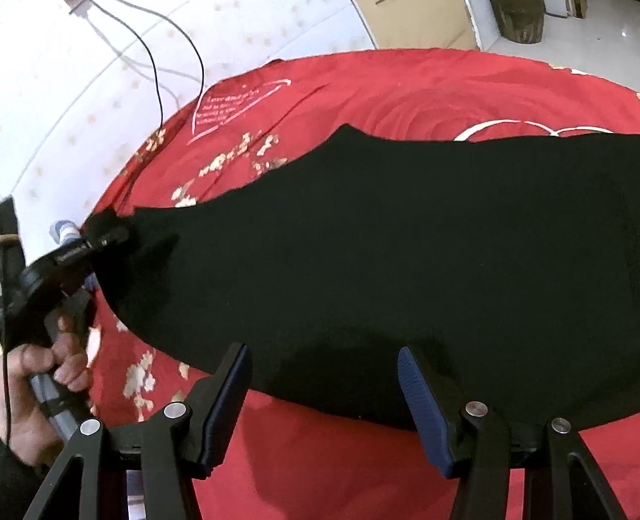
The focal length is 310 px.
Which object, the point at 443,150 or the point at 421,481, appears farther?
the point at 443,150

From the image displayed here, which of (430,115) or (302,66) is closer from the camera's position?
(430,115)

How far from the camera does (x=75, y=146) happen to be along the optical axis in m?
0.447

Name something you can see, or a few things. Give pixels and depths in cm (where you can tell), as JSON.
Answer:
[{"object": "red bedspread", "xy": [350, 485], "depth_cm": 13.8}, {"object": "dark pot", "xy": [514, 1]}, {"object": "white wall", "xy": [50, 111]}, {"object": "cable", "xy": [188, 38]}]

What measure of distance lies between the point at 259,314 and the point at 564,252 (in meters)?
0.206

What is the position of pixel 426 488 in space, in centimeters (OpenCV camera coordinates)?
(5.5, 11.8, 11.9)

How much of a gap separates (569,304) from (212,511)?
26.9cm

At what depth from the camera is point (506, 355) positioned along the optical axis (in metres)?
0.126

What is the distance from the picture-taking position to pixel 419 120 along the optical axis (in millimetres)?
252

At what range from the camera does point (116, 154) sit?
0.518 meters

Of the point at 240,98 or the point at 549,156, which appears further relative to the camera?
the point at 240,98

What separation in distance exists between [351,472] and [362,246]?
143 mm

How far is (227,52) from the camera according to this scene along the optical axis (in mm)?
569

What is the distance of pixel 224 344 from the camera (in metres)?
0.224

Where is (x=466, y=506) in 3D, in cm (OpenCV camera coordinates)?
(2.9, 4.9, 4.1)

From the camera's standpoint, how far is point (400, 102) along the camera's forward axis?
280mm

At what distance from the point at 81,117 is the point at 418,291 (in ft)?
2.220

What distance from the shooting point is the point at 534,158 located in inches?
6.43
